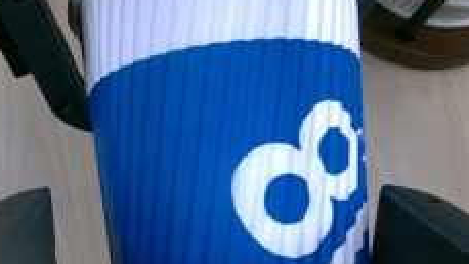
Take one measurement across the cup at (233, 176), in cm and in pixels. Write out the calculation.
Actual span ≈ 5.5 cm
Edge pixels: (99, 180), (365, 173)
Span in pixels = √((365 − 99)² + (180 − 173)²) = 266 px
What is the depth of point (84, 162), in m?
0.203
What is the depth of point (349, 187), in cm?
8.6
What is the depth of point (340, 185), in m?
0.084
